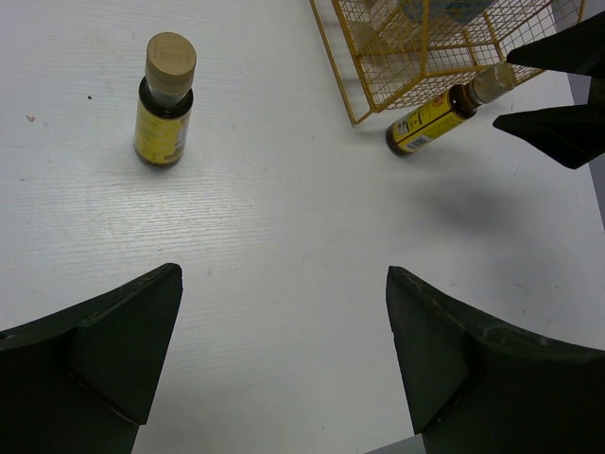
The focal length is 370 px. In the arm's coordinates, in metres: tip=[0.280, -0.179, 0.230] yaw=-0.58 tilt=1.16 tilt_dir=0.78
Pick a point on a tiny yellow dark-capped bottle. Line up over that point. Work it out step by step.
Tiny yellow dark-capped bottle: pixel (164, 89)
Going straight down, the gripper lands at: (192, 297)
Gap right in the image ≈ -0.047 m
Gap up in the image ≈ 0.117 m
Image right, in the arm's axes = (cos(yaw), sin(yaw)) = (cos(-0.58), sin(-0.58)) = (0.836, -0.548)
Image up, in the arm's axes = (-sin(yaw), cos(yaw)) = (0.548, 0.836)
Move = gap right × image right + gap up × image up = -0.047 × (0.836, -0.548) + 0.117 × (0.548, 0.836) = (0.025, 0.124) m
New position = tip + move = (0.280, -0.179) + (0.025, 0.124) = (0.305, -0.055) m
Distance to move = √(0.025² + 0.124²) = 0.126 m
Lined up before the move (within 0.02 m)? 0.126 ≥ 0.02, so no
